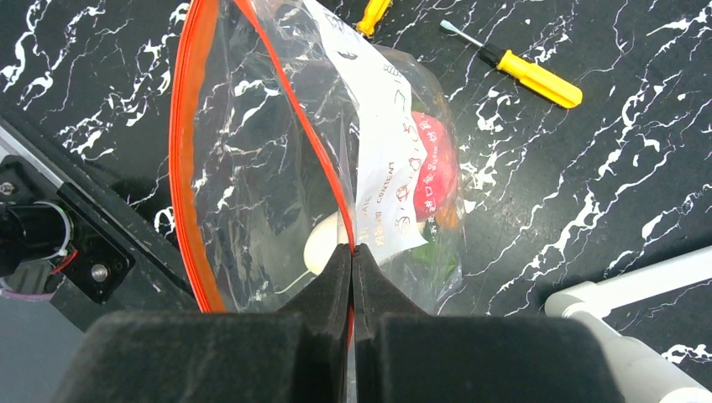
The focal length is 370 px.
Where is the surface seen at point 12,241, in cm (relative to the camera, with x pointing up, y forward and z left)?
(-3.4, 34.0, 32.5)

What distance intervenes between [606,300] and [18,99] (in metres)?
0.66

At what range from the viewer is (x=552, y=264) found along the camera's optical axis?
0.35m

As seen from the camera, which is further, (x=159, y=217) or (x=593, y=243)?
(x=159, y=217)

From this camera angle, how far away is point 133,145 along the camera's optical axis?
0.41 meters

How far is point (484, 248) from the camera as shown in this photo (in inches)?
14.28

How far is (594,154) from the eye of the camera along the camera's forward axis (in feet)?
1.13

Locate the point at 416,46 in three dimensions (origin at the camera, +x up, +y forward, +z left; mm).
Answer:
(157, 359, -60)

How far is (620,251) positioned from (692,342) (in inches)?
4.27

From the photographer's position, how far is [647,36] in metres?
0.33

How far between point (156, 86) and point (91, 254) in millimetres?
207

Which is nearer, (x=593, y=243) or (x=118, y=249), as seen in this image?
(x=593, y=243)

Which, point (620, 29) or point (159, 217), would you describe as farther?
point (159, 217)

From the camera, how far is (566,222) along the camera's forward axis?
351mm

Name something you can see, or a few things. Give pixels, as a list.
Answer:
- orange-red zipper (186, 126)
- white radish (321, 243)
- clear zip-top bag (252, 151)
- red-pink ball (437, 164)

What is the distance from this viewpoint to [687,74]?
33.0 cm

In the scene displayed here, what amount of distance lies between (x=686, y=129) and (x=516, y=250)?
18.8 cm

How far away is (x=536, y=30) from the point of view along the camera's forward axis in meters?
0.34
